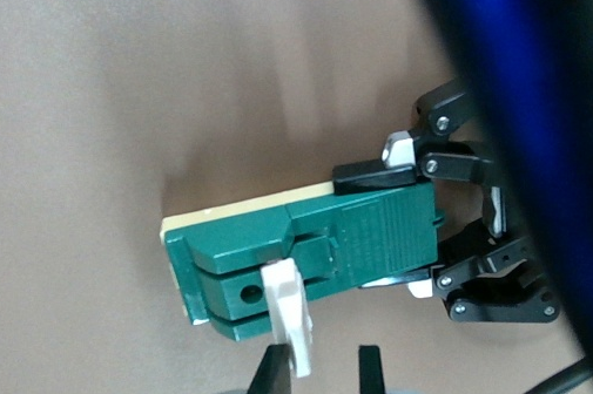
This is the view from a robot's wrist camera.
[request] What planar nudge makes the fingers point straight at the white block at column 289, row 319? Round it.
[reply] 1 cm to the left and 2 cm up
